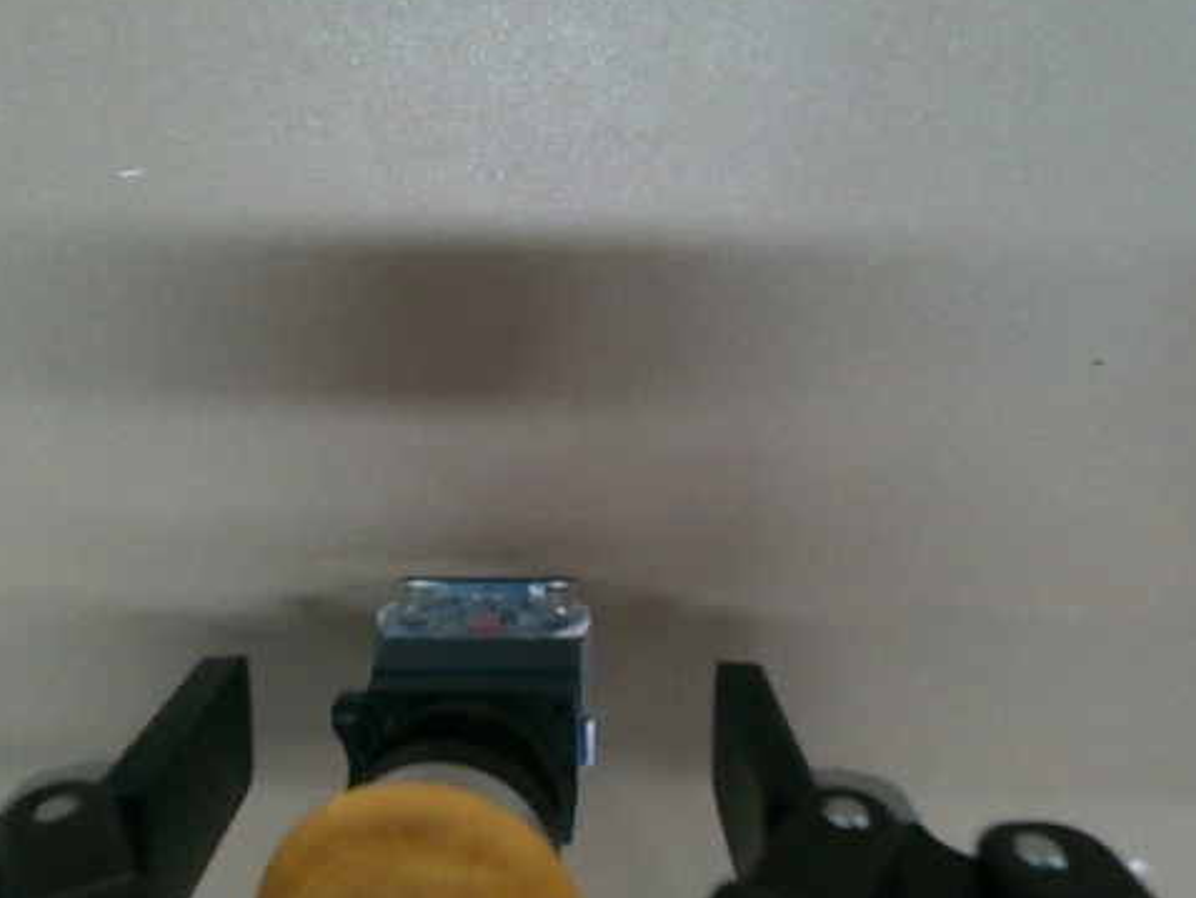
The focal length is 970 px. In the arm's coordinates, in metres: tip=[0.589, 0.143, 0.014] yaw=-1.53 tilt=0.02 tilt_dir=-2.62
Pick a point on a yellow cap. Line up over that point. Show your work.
Yellow cap: at (401, 864)
Spot straight below the gripper: (495, 647)
Offset right in the picture ≈ -0.007 m
Offset up in the picture ≈ 0.012 m (as if seen from straight overhead; perspective puts the point's pixel below the landing spot)
Picture right, in the arm's axes = (cos(yaw), sin(yaw)) = (cos(-1.53), sin(-1.53)) = (0.041, -0.999)
Picture up, in the arm's axes = (-sin(yaw), cos(yaw)) = (0.999, 0.041)
Move = offset right × picture right + offset up × picture up = -0.007 × (0.041, -0.999) + 0.012 × (0.999, 0.041) = (0.012, 0.007) m
New position = tip + move = (0.589, 0.143) + (0.012, 0.007) = (0.601, 0.150) m
Distance to move = √(0.012² + 0.007²) = 0.014 m
Lined up before moving (within 0.02 m)? 0.014 < 0.02, so yes
